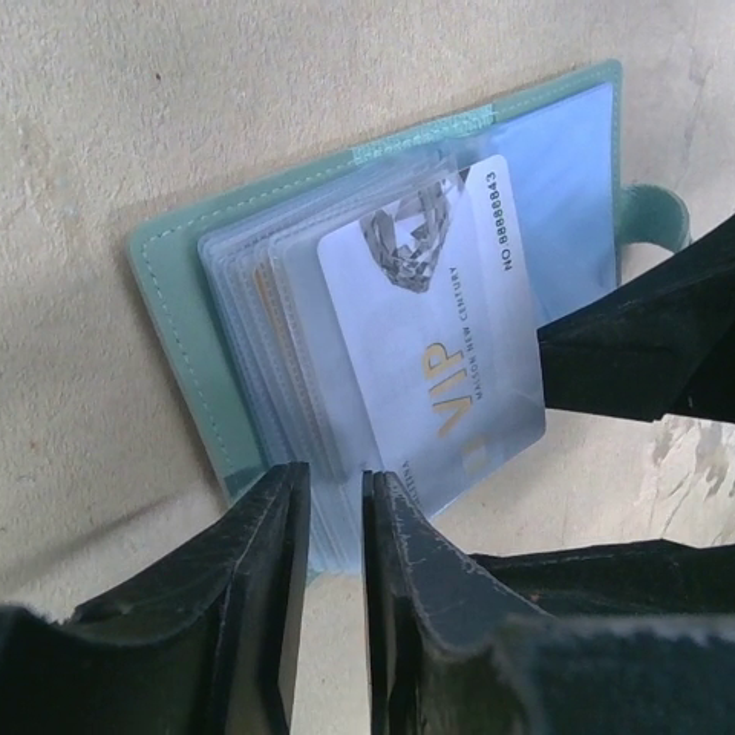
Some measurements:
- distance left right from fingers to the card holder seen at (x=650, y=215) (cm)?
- 10.6 cm right
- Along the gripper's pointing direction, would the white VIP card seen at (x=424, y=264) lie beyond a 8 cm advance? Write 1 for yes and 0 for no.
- 0
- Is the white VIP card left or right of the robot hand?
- Right
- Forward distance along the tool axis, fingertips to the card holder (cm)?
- Approximately 11.4 cm
